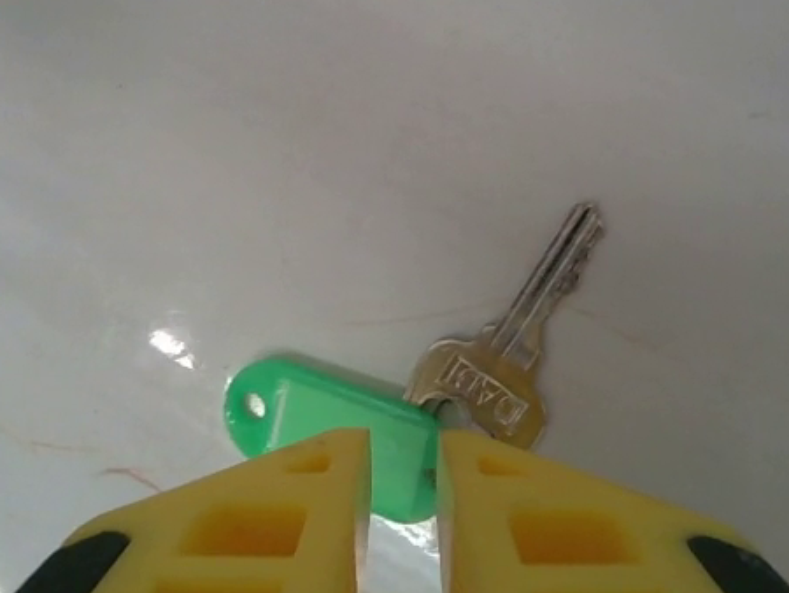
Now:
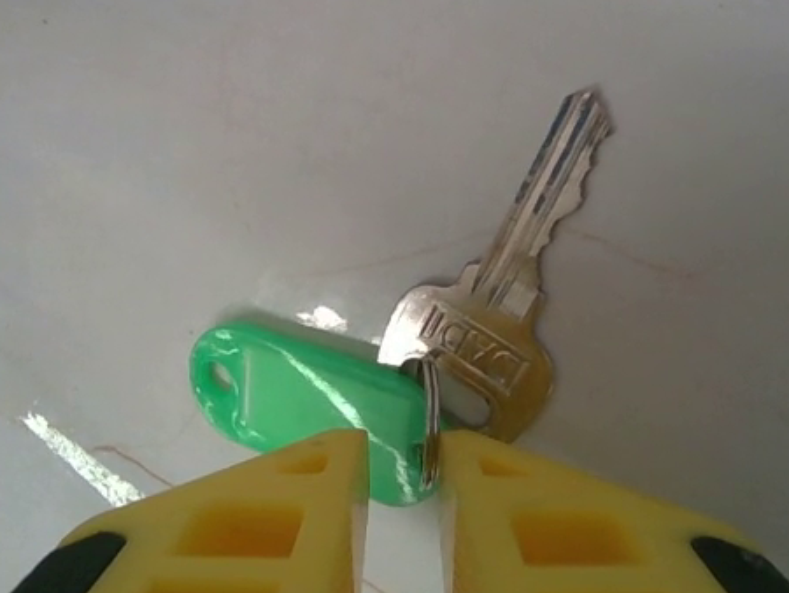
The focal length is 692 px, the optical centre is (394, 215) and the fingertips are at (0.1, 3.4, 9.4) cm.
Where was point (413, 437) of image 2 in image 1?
[427, 463]
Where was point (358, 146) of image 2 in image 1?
[401, 224]
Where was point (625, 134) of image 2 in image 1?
[617, 239]
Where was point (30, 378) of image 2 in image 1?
[46, 402]
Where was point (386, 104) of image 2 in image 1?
[428, 194]
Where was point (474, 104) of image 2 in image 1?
[501, 202]
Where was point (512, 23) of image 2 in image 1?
[537, 146]
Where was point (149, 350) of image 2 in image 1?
[180, 380]
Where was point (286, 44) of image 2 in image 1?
[346, 137]
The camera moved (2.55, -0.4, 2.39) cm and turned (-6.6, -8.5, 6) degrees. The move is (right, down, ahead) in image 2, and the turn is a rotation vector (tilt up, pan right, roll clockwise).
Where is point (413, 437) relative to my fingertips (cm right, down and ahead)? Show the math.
Same point in image 1: (427, 463)
Lens distortion: small
Corrected for the turn = (427, 463) rotated by (6.6, 8.5, -6) degrees = (550, 370)
Disparity in x = 550 − 413 = 137 px
Pixels from centre = 550 − 394 = 156 px
Depth = (focal length × move right − pixels from centre × move ahead) ÷ disparity = (692 × 2.55 − 156 × 2.39) ÷ 137 = (1764.6 − 372.84) ÷ 137 = 1391.76 ÷ 137 = 10.2 cm
Right of the camera = (x − centre x) × depth ÷ focal length = (413 − 394) × 10.2 ÷ 692 = 0.3 cm
Down from the camera = (y − centre y) × depth ÷ focal length = (437 − 215) × 10.2 ÷ 692 = 3.3 cm
From the fingertips = (right, down, depth) − fingertips = (0.3, 3.3, 10.2) − (0.1, 3.4, 9.4) = (0.2, -0.1, 0.8) cm
Would closing now pinch that exact spot? maybe
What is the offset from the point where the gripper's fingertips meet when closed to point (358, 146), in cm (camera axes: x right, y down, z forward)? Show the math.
Same point in image 1: (401, 224)
Lens distortion: small
Corrected for the turn = (401, 224) rotated by (6.6, 8.5, -6) degrees = (502, 137)
Disparity in x = 502 − 358 = 144 px
Pixels from centre = 502 − 394 = 108 px
Depth = (focal length × move right − pixels from centre × move ahead) ÷ disparity = (692 × 2.55 − 108 × 2.39) ÷ 144 = (1764.6 − 258.12) ÷ 144 = 1506.48 ÷ 144 = 10.5 cm
Right of the camera = (x − centre x) × depth ÷ focal length = (358 − 394) × 10.5 ÷ 692 = -0.5 cm
Down from the camera = (y − centre y) × depth ÷ focal length = (146 − 215) × 10.5 ÷ 692 = -1.0 cm
From the fingertips = (right, down, depth) − fingertips = (-0.5, -1.0, 10.5) − (0.1, 3.4, 9.4) = (-0.6, -4.4, 1.1) cm
Would closing now pinch that exact spot? no
